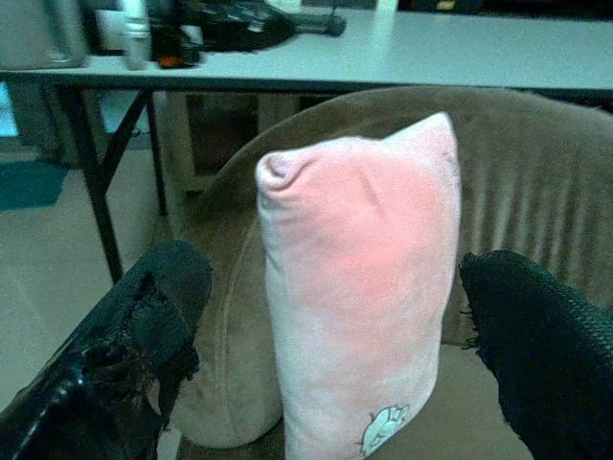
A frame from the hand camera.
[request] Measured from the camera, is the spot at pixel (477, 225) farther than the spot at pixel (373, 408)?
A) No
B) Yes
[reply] B
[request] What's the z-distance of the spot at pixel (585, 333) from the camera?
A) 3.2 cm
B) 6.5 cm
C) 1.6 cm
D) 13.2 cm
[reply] B
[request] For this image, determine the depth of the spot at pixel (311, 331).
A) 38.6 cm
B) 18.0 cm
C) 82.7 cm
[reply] A
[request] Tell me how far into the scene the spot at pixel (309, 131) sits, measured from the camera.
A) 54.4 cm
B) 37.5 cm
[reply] A
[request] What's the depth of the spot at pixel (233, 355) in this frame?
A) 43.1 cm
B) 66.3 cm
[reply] A
